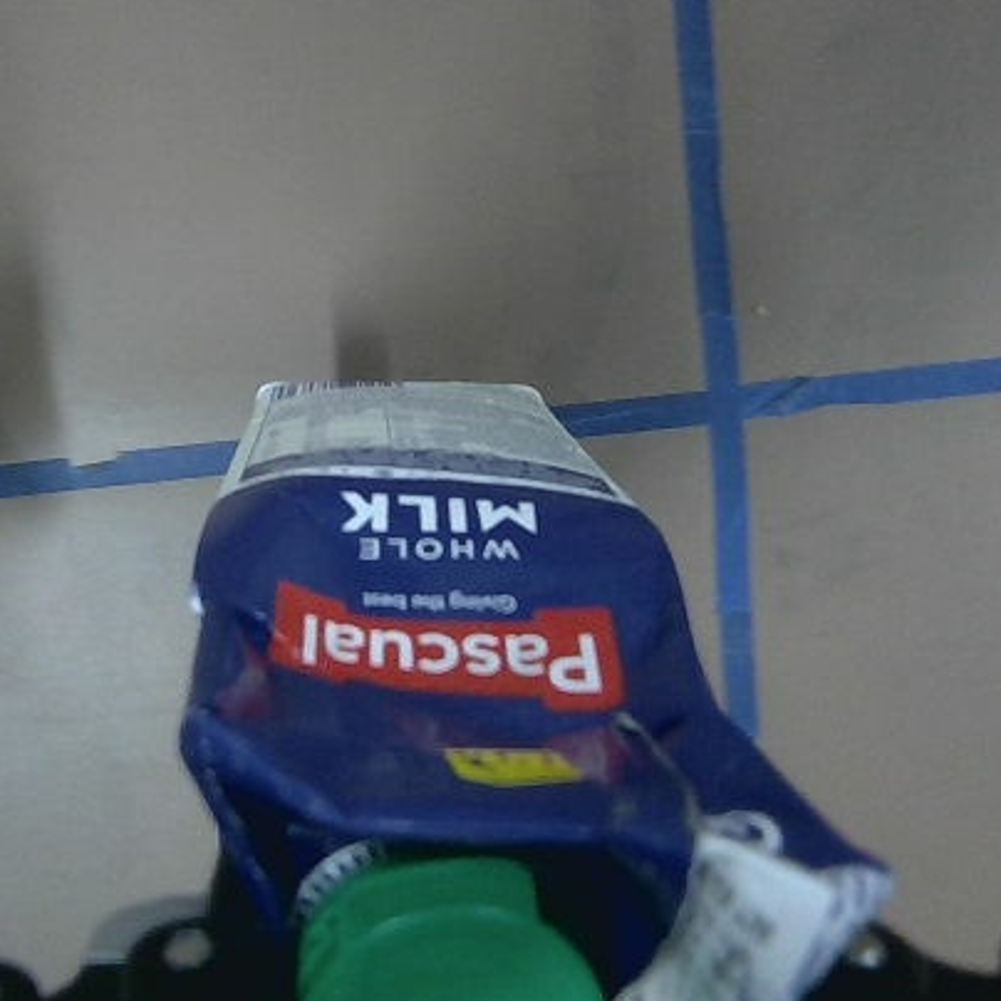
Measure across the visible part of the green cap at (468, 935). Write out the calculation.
Actual span: about 2.5 cm
Edges: (305, 935), (561, 935)
Apparent span = 561 - 305 = 256 px
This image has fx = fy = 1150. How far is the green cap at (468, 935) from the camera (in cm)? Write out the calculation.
Depth = focal length * actual span / apparent span = 1150 * 2.5 / 256 = 11.2 cm
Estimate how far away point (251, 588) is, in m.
0.16
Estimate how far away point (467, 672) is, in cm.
14.7
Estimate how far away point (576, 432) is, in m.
0.33
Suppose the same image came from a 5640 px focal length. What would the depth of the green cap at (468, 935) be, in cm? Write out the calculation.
Depth = focal length * actual span / apparent span = 5640 * 2.5 / 256 = 55.1 cm
